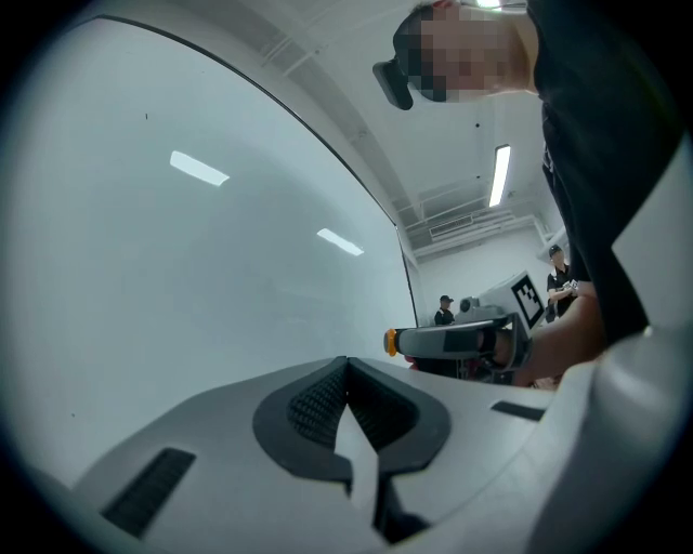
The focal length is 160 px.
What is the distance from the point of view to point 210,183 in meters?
0.12

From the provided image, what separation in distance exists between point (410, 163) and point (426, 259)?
228.2 cm

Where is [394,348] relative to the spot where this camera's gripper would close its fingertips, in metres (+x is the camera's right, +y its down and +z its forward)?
(0.041, 0.021, 0.048)

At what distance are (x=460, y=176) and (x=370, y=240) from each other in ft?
10.16

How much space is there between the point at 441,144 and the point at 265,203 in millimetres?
2758

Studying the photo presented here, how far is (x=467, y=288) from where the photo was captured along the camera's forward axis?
304.3 cm

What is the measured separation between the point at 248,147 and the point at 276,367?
27.6 cm

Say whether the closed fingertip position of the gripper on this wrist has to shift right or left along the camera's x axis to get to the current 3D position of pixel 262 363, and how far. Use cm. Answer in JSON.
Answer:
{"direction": "left", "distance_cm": 8.9}

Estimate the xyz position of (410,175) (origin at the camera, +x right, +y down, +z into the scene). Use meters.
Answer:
(1.013, -1.626, 2.281)

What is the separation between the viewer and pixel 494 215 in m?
2.59

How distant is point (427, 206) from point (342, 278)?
3.45m

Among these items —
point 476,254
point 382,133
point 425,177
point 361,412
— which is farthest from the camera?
point 476,254

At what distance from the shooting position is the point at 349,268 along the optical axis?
0.30m

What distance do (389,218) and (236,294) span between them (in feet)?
2.17

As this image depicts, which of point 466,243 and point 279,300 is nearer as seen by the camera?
point 279,300

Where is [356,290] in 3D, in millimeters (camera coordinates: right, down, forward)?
(17, 26, 308)

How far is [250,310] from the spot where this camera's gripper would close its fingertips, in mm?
107

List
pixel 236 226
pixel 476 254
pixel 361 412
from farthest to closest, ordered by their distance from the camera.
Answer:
pixel 476 254
pixel 236 226
pixel 361 412

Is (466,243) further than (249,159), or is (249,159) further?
(466,243)

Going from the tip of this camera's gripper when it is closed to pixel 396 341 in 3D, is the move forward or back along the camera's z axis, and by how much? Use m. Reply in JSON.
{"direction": "forward", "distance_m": 0.045}

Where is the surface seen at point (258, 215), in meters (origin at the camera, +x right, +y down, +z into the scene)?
(-0.103, -0.071, 0.169)

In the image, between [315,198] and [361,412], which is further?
[315,198]

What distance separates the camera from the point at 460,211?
3017 mm

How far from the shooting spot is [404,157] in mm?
1970

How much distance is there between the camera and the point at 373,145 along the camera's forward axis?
188.5 centimetres

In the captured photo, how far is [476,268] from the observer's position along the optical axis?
9.894ft

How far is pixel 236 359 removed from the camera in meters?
0.12
